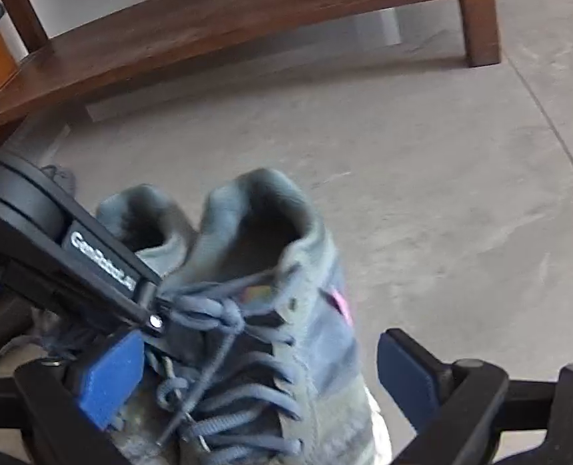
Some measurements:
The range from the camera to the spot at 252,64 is 650mm.
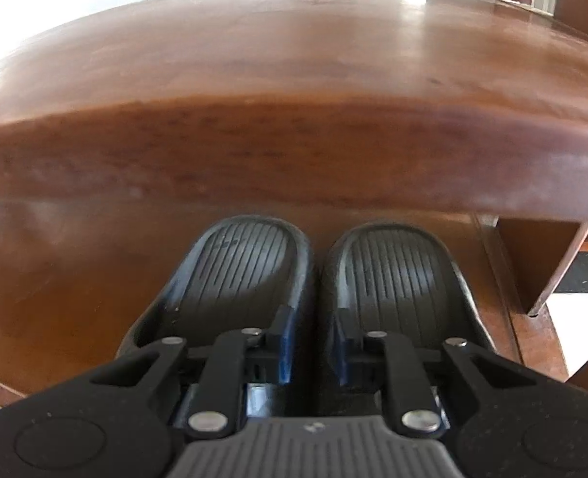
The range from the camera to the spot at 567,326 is 504mm.
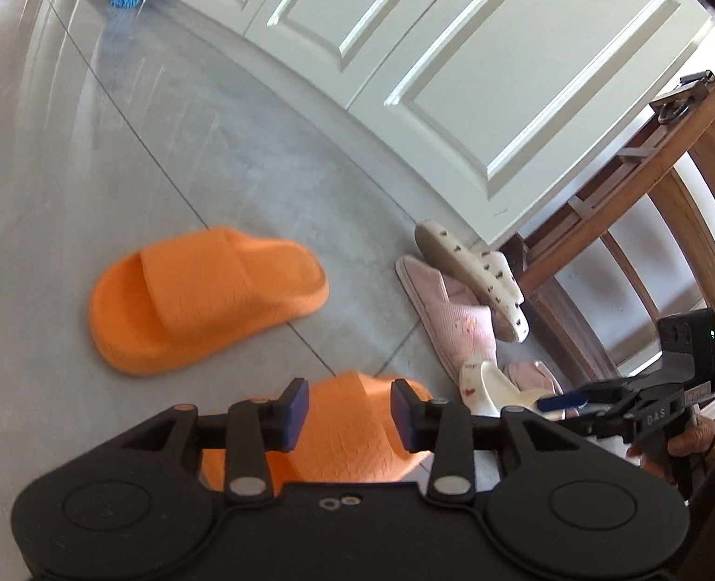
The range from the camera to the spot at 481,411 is 371mm.
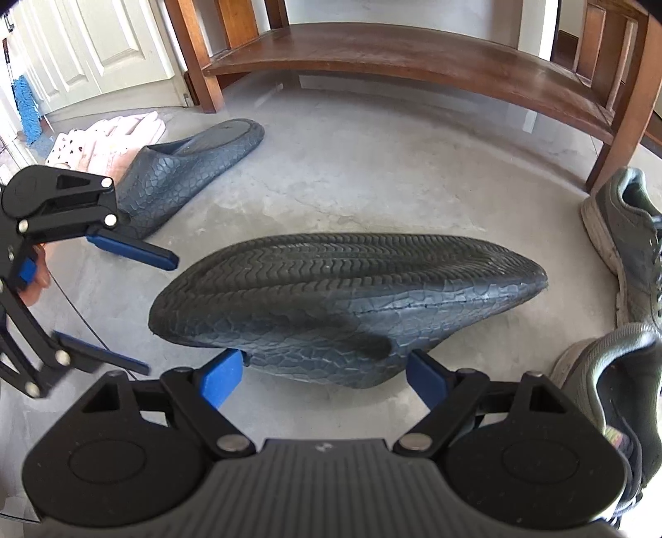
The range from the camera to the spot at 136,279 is 303mm.
